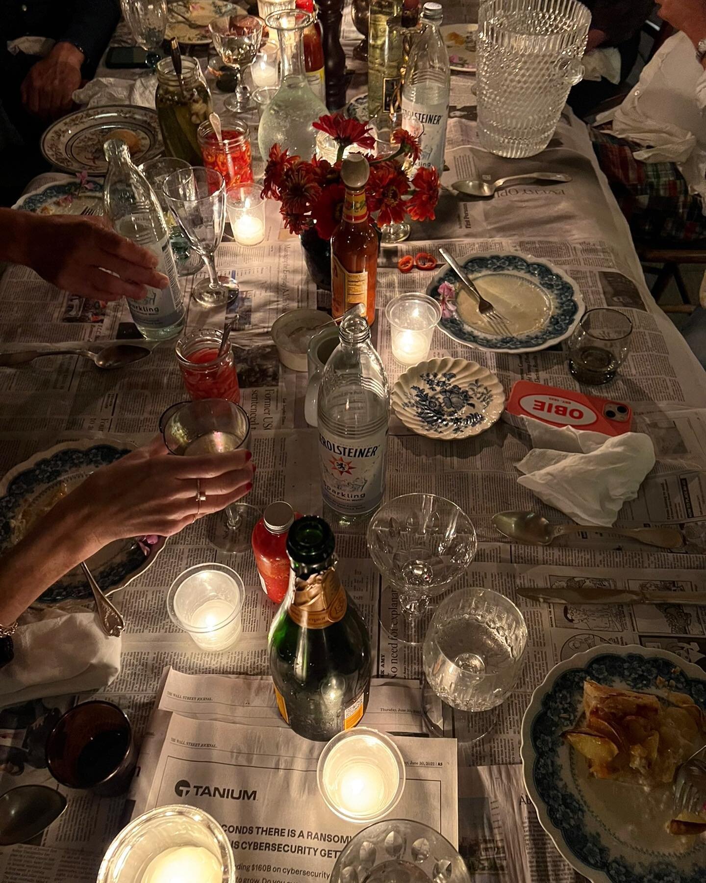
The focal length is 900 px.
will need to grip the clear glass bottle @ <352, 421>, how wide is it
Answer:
74 millimeters
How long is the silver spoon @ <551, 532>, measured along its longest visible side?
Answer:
216 millimeters
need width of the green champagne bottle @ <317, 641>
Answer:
96 millimeters
